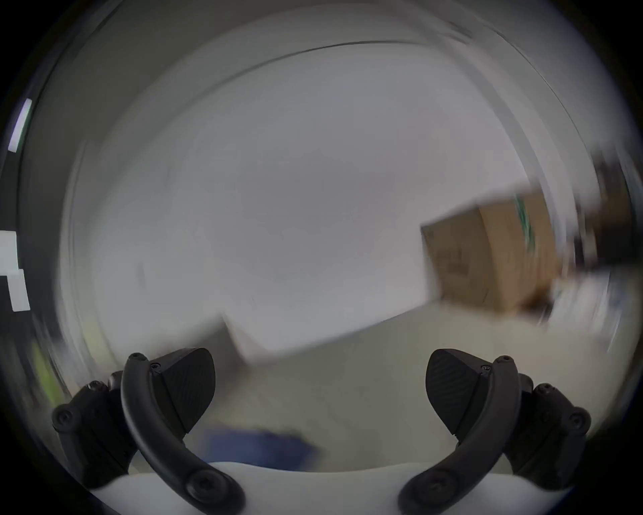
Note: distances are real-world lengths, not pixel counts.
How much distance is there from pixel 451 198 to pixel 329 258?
0.97m

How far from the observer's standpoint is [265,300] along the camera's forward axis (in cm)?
123.9

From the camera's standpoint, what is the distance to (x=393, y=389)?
0.48 metres

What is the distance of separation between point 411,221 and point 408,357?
844mm

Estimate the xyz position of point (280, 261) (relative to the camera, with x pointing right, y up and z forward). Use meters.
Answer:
(-0.273, -0.022, 1.231)

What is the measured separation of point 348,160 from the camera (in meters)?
1.18

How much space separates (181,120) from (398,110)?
88.93 inches

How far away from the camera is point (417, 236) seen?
3.711 feet

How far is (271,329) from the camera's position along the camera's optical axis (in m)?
1.23

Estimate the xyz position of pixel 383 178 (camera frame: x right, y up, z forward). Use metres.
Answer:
(0.408, 0.534, 1.157)

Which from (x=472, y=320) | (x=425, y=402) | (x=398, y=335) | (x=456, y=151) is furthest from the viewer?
(x=456, y=151)

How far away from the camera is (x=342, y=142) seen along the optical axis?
1.19 m

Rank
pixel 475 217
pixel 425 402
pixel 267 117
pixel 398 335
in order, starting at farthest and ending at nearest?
1. pixel 267 117
2. pixel 398 335
3. pixel 475 217
4. pixel 425 402

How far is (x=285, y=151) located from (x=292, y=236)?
0.64m

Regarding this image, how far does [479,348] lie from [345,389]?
49.3cm

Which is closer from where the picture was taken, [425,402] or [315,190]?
[425,402]

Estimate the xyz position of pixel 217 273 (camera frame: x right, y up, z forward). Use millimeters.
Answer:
(-775, -112, 1281)

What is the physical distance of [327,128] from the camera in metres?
1.20

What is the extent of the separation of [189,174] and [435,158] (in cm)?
202.0

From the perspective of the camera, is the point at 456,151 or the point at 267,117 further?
the point at 267,117

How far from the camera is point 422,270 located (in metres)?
1.12

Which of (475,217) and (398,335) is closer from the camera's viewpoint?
(475,217)

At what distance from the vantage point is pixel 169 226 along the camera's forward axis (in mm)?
1336
